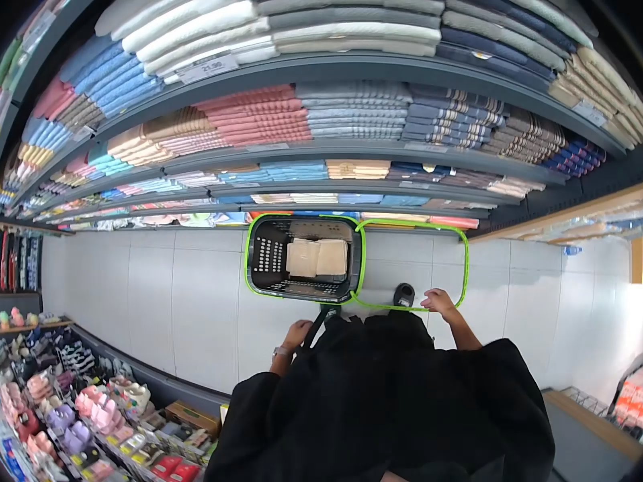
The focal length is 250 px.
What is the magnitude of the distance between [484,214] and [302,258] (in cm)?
102.7

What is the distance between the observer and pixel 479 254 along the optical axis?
4.801 ft

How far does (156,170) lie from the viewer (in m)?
0.616

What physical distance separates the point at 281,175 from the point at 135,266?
5.996ft

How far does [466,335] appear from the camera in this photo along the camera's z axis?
1.521ft

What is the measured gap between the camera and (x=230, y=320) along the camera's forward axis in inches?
60.41

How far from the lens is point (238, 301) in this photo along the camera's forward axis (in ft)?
5.009

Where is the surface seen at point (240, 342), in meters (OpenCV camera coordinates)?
(-0.544, 0.677, 1.490)

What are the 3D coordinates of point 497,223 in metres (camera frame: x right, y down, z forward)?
(0.808, -0.097, 0.921)

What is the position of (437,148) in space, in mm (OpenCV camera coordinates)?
(265, -216, 491)

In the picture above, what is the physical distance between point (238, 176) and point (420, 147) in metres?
0.582

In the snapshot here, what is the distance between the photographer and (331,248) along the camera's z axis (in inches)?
54.88

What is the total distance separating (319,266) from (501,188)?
1.030 meters

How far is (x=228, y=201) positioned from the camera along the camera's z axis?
1.100 meters

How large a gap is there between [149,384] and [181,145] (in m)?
1.808

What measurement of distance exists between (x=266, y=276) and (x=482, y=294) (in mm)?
1437

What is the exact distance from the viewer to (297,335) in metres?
0.642

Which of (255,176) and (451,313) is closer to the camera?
(451,313)

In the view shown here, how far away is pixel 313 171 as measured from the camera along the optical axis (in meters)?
0.712
